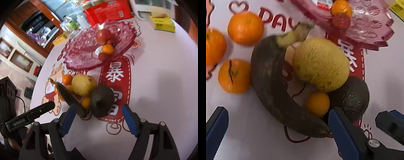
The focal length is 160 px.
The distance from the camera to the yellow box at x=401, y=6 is 0.428 meters.
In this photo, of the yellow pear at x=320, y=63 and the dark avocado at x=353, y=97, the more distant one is the dark avocado.
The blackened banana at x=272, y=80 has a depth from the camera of 0.156 meters.
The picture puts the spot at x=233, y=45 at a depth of 0.194 meters.
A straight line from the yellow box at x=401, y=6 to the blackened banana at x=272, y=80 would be 0.503 meters long.
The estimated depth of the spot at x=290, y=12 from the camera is 0.252 meters.
